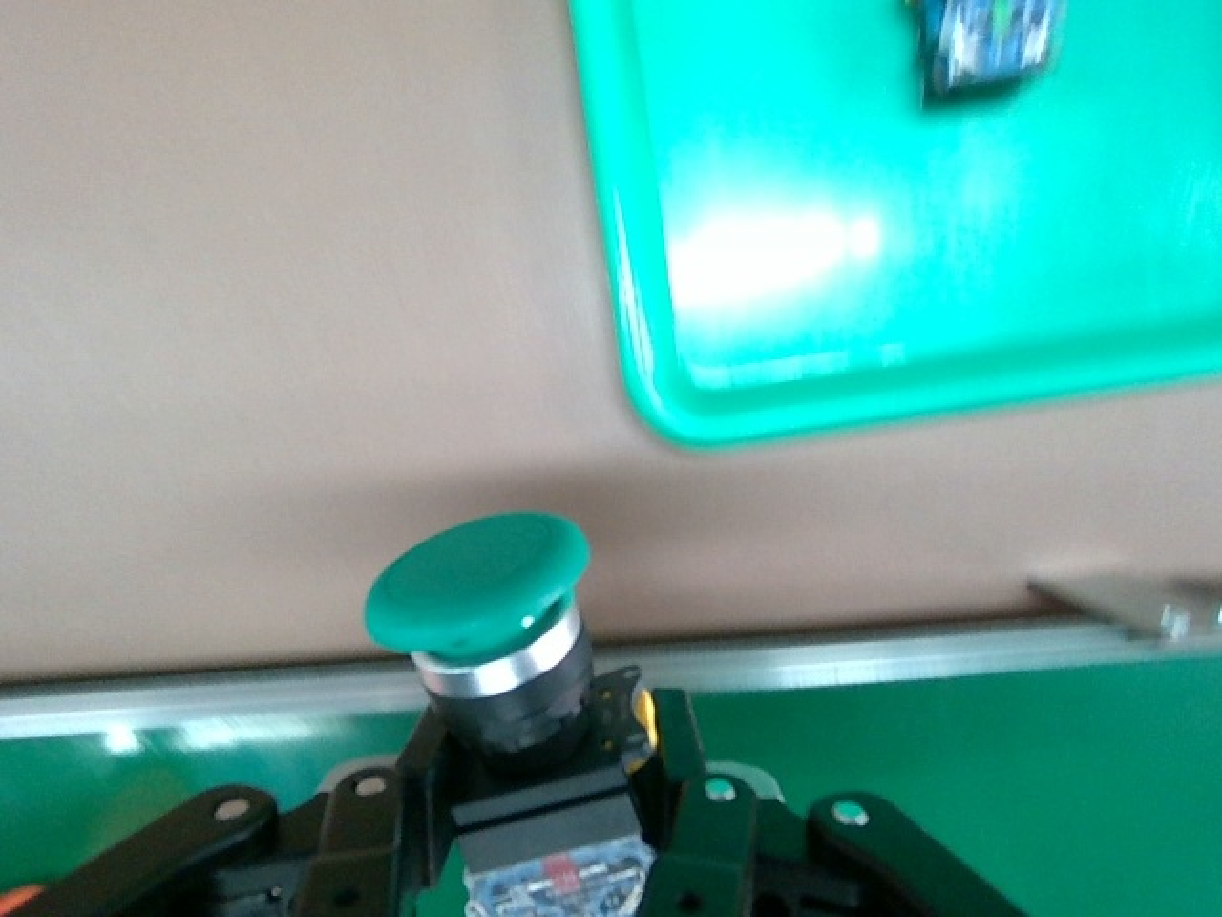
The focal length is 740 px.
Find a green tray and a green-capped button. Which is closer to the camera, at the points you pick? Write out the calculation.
Green tray: at (837, 256), depth ≈ 26.3 cm
Green-capped button: at (478, 591), depth ≈ 12.0 cm
Comparison: 12.0 < 26.3
Answer: green-capped button
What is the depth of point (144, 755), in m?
0.228
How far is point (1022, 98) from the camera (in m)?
0.255
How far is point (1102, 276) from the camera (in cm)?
25.9
